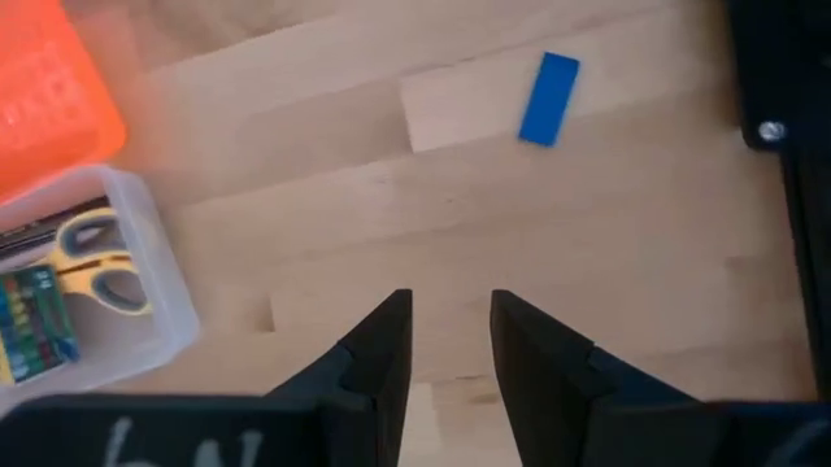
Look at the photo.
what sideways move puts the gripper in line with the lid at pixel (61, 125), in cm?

Just about 26.5 cm left.

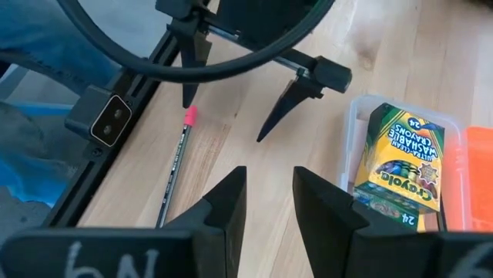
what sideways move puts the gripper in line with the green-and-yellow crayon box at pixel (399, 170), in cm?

Just about 14.1 cm right.

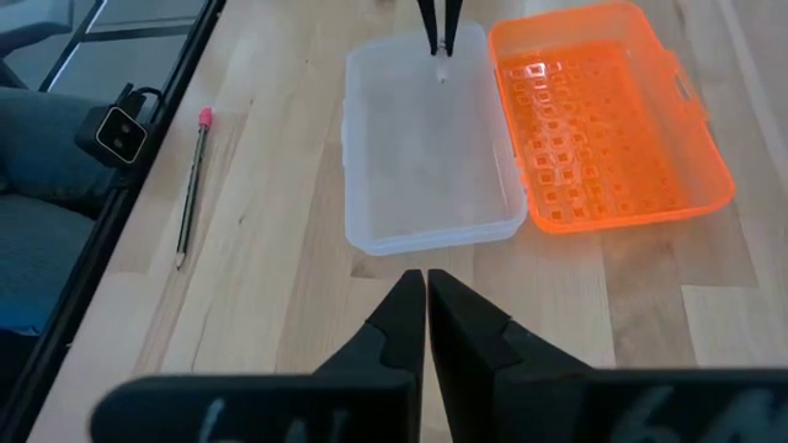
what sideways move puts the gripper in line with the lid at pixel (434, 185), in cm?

Just about 2.4 cm right.

